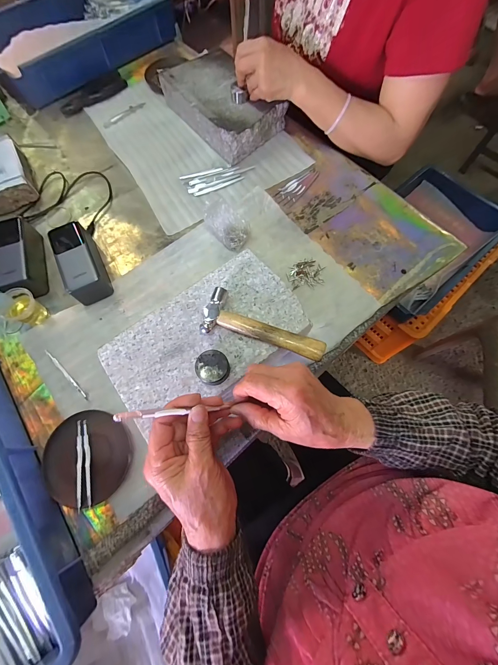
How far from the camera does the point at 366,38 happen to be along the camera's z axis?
46.2 cm

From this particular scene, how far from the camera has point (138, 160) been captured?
21.43 inches

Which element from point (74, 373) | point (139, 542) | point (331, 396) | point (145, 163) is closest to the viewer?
point (331, 396)

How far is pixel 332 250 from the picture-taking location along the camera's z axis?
1.584ft

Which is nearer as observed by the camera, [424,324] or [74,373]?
[74,373]

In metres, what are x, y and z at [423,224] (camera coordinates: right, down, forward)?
(0.310, -0.194, 0.505)

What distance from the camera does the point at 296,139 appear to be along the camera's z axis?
0.588 m

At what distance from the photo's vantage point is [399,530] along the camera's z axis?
251 millimetres

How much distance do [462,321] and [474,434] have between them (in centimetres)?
92.6

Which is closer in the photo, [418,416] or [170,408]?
[170,408]

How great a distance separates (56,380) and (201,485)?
1.014 ft

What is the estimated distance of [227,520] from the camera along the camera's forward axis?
238 mm

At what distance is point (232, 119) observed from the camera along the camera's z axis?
1.715ft

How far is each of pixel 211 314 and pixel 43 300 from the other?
0.326 meters

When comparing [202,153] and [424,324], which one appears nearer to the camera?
[202,153]

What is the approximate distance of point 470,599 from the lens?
0.176 metres

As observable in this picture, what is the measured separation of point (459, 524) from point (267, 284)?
297mm

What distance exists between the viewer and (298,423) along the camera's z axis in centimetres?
24.6

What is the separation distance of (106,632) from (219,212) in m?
0.802

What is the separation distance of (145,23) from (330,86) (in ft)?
1.702

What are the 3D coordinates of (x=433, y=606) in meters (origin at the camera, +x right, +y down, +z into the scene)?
(0.119, 0.177, 0.186)

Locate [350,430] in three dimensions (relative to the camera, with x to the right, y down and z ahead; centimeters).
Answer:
(9.3, 9.0, 26.3)

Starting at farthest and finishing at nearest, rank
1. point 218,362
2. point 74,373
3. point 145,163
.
point 145,163
point 74,373
point 218,362
